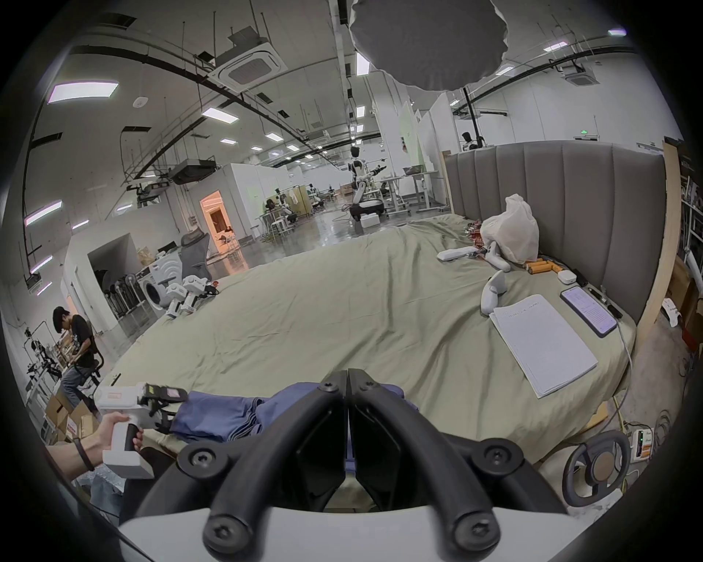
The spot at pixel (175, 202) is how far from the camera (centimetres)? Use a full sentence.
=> In this image, the depth of the spot at pixel (175, 202) is roughly 529.6cm.
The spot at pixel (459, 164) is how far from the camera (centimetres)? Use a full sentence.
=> In this image, the depth of the spot at pixel (459, 164) is roughly 83.6cm.
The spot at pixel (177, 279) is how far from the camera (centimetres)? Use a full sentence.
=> In this image, the depth of the spot at pixel (177, 279) is roughly 185.0cm.
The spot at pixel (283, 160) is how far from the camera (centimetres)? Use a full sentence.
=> In this image, the depth of the spot at pixel (283, 160) is roughly 635.5cm.
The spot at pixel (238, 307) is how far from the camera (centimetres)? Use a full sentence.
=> In this image, the depth of the spot at pixel (238, 307) is roughly 76.3cm.
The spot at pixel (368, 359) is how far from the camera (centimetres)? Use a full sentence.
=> In this image, the depth of the spot at pixel (368, 359) is roughly 37.5cm.
